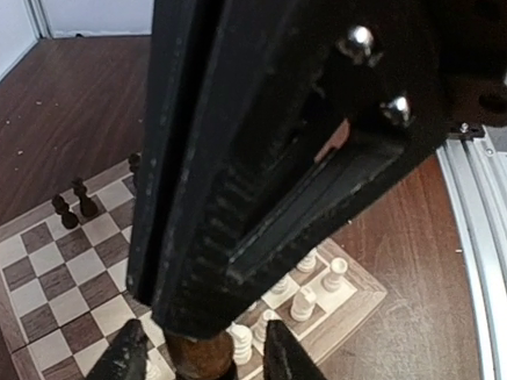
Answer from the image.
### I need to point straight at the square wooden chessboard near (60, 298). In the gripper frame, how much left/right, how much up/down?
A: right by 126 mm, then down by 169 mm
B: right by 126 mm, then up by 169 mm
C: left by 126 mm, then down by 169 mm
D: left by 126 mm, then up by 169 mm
C

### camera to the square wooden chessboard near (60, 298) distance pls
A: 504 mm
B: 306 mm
B

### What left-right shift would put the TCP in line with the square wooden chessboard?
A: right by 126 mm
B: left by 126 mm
B

